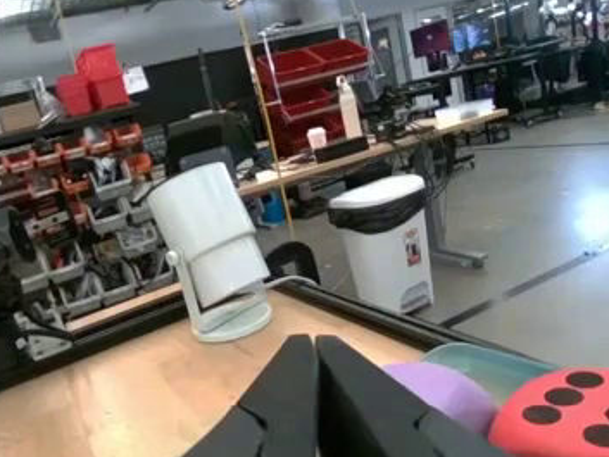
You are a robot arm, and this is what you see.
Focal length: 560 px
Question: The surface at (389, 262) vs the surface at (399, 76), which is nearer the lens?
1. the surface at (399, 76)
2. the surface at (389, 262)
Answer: 2. the surface at (389, 262)

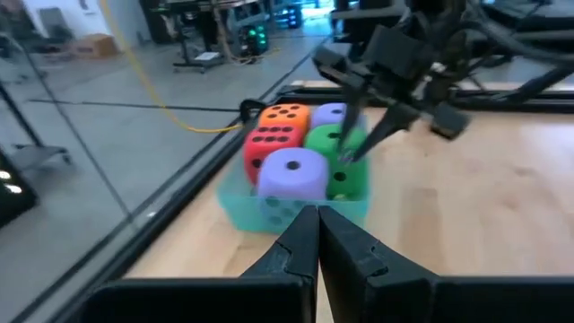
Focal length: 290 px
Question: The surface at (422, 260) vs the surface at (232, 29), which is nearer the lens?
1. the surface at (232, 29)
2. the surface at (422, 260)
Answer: 2. the surface at (422, 260)

